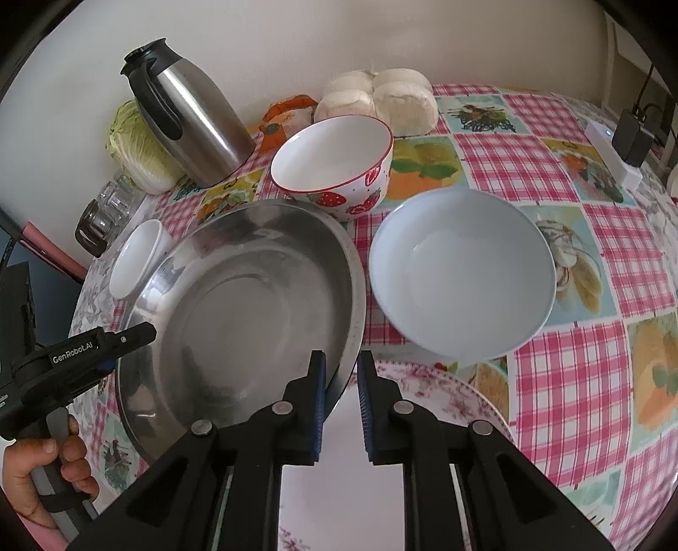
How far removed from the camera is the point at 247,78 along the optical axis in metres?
0.347

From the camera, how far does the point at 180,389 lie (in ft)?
0.576

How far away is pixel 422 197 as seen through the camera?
15.8 centimetres

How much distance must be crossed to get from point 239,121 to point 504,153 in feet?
1.257

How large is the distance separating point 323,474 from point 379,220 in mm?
213

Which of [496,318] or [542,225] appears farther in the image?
[542,225]

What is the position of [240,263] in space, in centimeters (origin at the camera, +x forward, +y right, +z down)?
(21.8, -8.6, -2.4)

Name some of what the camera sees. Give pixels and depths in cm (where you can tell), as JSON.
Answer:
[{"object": "charger", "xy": [633, 138]}, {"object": "home dining table", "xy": [563, 339]}, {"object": "steel thermos jug", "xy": [190, 114], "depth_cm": 25.3}]

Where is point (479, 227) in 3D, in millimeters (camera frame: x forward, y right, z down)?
(153, 96, -43)

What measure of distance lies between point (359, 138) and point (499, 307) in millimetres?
188

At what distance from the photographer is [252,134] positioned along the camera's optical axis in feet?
1.335

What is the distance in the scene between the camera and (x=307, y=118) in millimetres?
305

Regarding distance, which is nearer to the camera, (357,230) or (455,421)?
(455,421)

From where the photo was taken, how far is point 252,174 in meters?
0.328

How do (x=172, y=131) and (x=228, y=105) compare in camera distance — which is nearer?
(x=172, y=131)

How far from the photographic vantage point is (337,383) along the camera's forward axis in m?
0.116

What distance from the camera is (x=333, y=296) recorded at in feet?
0.558

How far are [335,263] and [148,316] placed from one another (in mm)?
195
